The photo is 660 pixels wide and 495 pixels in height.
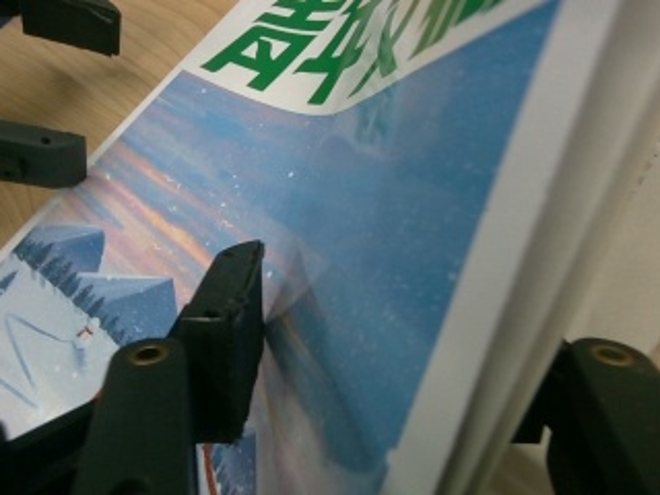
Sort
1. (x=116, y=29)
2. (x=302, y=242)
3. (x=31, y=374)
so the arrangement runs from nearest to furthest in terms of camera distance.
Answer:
(x=302, y=242)
(x=31, y=374)
(x=116, y=29)

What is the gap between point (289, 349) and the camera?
9.9 centimetres

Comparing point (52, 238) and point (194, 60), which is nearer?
point (52, 238)

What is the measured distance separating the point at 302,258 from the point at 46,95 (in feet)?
0.643

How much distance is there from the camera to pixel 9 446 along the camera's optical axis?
0.054 metres

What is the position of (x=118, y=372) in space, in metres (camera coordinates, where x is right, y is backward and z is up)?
(-0.030, -0.062, -0.018)

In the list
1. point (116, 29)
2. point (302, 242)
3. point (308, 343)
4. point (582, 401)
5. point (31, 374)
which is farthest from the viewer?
point (116, 29)

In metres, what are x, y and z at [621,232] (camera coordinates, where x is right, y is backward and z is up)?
(0.083, -0.130, 0.004)

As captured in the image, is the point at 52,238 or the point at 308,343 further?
the point at 52,238

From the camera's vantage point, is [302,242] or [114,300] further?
[114,300]

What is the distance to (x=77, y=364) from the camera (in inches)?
5.75

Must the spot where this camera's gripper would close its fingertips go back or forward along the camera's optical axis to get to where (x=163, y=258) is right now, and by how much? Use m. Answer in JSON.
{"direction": "forward", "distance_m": 0.043}

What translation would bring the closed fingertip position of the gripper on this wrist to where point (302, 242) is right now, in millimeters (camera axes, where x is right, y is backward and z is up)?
(-12, -7, 8)

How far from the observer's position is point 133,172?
18.0cm

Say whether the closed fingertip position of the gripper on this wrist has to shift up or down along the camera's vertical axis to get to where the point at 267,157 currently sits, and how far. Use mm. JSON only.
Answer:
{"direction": "up", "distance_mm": 39}

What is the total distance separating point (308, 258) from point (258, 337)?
27mm

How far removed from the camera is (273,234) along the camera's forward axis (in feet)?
0.457

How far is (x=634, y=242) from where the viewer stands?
0.419 feet

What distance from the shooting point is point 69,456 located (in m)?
0.060

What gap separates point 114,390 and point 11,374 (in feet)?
0.418

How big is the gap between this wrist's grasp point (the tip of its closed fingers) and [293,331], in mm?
22

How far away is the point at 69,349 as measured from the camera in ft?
0.491

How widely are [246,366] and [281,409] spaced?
2.2 cm

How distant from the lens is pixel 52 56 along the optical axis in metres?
0.240

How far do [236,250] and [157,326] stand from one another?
0.061 m

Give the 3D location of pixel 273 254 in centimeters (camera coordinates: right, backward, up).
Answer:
(-1.7, -13.0, -0.2)
